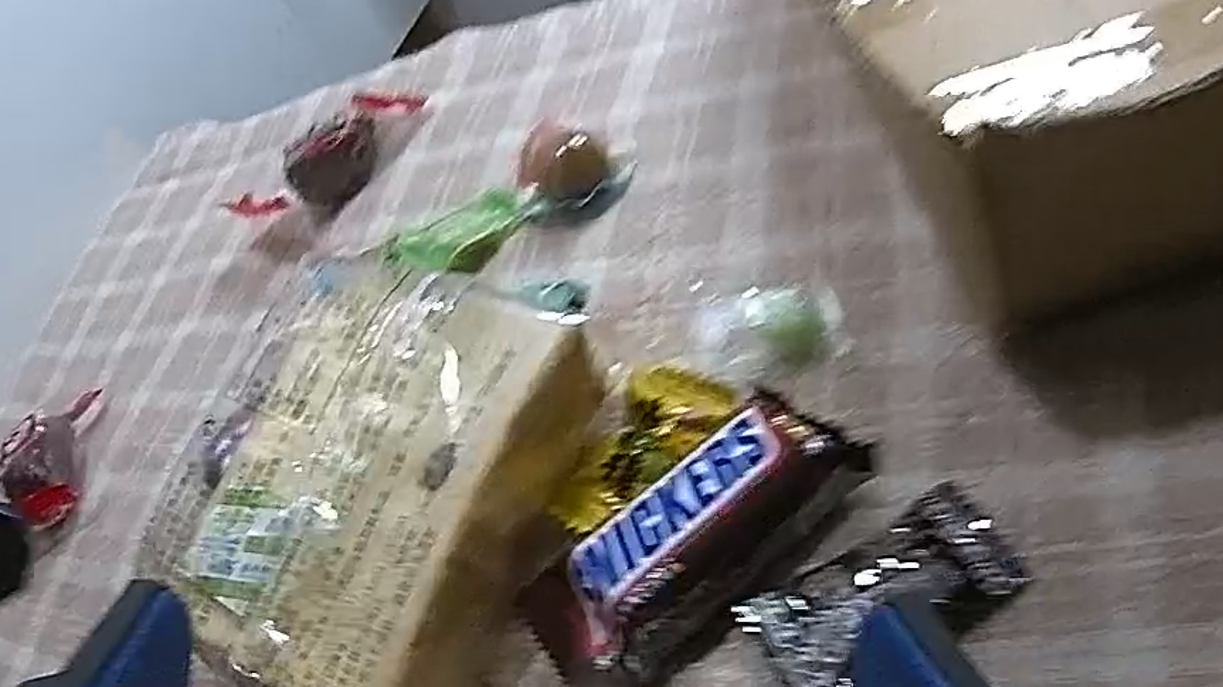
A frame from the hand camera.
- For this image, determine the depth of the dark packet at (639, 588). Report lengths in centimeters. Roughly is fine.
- 16 centimeters.
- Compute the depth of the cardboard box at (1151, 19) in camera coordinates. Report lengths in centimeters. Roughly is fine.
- 19 centimeters.
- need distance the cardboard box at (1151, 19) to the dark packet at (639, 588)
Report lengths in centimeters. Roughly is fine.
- 22 centimeters.
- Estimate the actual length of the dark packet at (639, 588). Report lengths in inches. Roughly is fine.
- 3 inches.
